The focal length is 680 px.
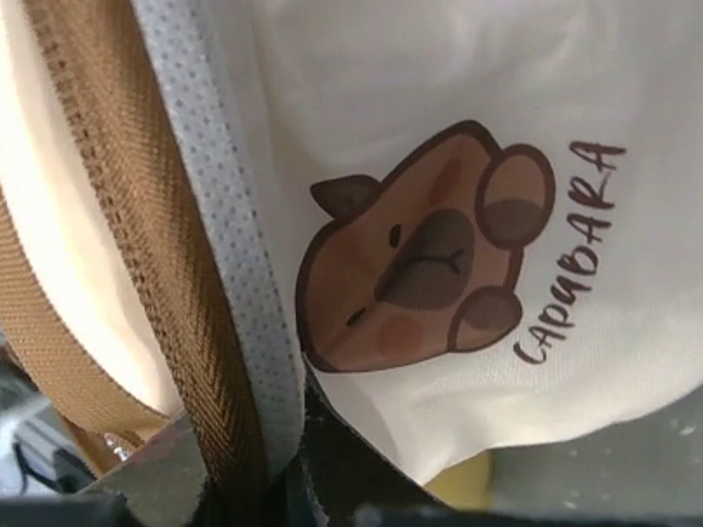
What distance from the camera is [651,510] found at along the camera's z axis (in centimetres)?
24.5

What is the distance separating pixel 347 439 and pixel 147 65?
0.185ft

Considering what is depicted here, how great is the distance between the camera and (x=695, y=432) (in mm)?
230

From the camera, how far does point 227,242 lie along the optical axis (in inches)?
2.98

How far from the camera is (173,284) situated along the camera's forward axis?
2.95 inches

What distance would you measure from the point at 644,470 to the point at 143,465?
21.0cm

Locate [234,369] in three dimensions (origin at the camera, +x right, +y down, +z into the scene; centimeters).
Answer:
(-1.4, 1.3, 8.1)

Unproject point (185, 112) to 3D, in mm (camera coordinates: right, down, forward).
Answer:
(-17, -16, 70)

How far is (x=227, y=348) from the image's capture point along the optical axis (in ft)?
0.261

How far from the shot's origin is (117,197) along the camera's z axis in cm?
7.2

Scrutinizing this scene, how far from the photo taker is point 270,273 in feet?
0.258

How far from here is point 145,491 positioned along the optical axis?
0.244 feet

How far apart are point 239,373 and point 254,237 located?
0.056 feet

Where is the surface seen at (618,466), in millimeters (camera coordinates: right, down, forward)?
(94, 72, 250)

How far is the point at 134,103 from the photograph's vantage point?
0.068 meters

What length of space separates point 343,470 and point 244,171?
1.52 inches

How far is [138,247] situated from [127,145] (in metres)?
0.012
